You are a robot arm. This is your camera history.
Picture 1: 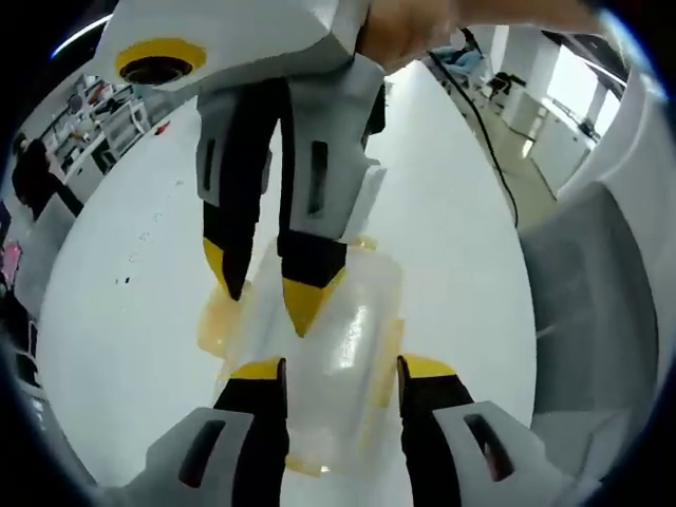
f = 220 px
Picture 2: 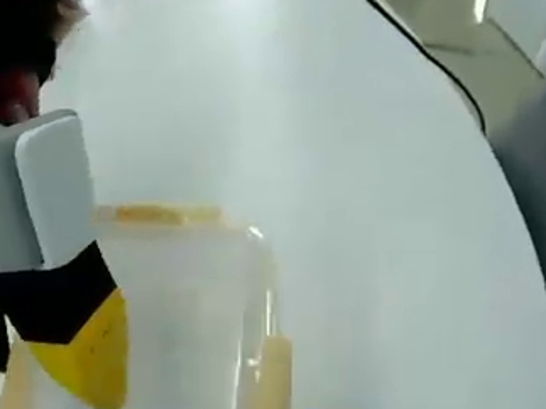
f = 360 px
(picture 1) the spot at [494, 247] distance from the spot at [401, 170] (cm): 18.9
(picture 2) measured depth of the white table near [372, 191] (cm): 25.6
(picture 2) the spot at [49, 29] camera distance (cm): 7.0
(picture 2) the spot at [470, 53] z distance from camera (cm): 199.5
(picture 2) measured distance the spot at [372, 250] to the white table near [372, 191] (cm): 4.8
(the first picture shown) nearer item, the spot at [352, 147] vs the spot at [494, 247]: spot at [352, 147]
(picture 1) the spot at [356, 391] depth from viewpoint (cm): 18.1
